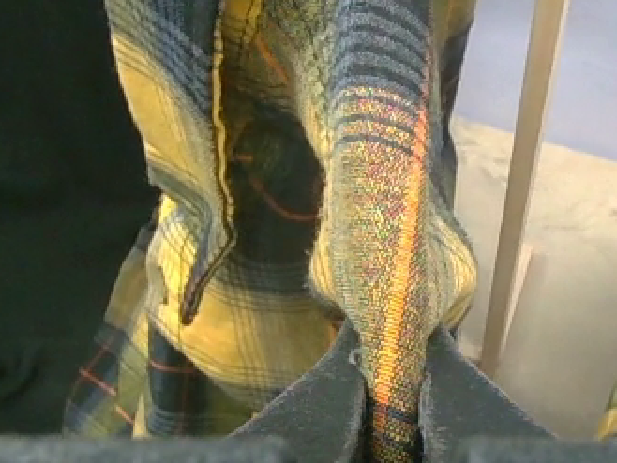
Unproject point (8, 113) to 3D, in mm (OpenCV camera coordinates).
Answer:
(-188, -75, 491)

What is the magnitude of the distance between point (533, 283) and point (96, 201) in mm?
374

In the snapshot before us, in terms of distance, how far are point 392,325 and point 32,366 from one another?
0.46 m

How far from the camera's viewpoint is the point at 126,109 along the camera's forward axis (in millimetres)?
529

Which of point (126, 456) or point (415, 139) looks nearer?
point (126, 456)

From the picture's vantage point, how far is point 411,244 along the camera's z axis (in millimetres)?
105

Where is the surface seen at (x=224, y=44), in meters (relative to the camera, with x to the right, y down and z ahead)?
(-0.015, -0.034, 0.137)

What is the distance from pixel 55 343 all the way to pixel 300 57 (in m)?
0.45

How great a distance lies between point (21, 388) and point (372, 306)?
1.480 ft

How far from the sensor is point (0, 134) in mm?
493

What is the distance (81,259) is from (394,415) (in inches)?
18.65

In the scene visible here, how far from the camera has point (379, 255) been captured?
10.5 cm

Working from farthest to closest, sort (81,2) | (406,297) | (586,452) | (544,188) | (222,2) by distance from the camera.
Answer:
1. (544,188)
2. (81,2)
3. (222,2)
4. (406,297)
5. (586,452)

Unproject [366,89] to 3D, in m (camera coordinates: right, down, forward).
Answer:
(0.009, -0.021, 0.109)

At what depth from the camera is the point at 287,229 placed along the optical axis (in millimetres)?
170

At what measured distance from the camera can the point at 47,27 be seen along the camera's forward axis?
1.574ft

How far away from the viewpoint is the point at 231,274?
176 mm

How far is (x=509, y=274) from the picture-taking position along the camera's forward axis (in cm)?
45.0

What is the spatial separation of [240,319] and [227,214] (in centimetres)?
3.1

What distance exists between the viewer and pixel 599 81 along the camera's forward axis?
675 mm

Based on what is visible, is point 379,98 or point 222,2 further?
point 222,2

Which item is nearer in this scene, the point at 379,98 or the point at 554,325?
the point at 379,98

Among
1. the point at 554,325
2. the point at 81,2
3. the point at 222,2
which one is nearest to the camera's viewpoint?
the point at 222,2
